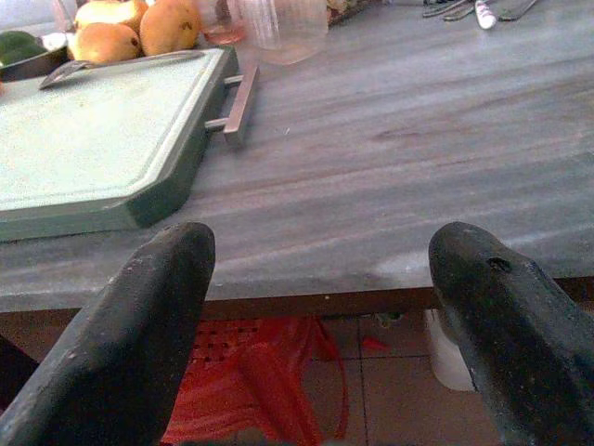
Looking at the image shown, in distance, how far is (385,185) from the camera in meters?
0.21

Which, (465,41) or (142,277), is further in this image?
(465,41)

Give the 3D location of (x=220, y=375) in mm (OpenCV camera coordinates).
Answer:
(-97, 187, 458)

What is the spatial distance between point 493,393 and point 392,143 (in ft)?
0.61

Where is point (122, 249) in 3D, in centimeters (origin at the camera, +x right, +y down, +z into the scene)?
(-9.6, 1.5, 20.2)

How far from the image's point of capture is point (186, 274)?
80 millimetres

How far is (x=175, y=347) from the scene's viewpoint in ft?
0.24

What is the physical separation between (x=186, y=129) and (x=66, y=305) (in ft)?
0.43

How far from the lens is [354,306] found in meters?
0.17

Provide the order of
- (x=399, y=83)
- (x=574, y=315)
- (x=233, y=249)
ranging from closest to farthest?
(x=574, y=315), (x=233, y=249), (x=399, y=83)

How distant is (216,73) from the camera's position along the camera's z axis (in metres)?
0.34

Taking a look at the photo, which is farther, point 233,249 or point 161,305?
point 233,249

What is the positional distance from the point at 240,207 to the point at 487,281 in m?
0.16

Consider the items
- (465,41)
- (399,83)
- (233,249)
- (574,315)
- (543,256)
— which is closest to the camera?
(574,315)

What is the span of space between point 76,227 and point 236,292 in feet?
0.34

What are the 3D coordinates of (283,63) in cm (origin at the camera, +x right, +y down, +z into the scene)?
(-1.7, -16.4, 39.1)

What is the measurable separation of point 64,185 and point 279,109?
0.541 ft

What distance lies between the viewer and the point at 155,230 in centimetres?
21.0

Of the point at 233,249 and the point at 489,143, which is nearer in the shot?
the point at 233,249

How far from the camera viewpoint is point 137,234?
209mm

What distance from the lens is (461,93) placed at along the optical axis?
277mm

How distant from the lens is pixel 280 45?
1.240 feet

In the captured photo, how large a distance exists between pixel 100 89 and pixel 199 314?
1.191ft
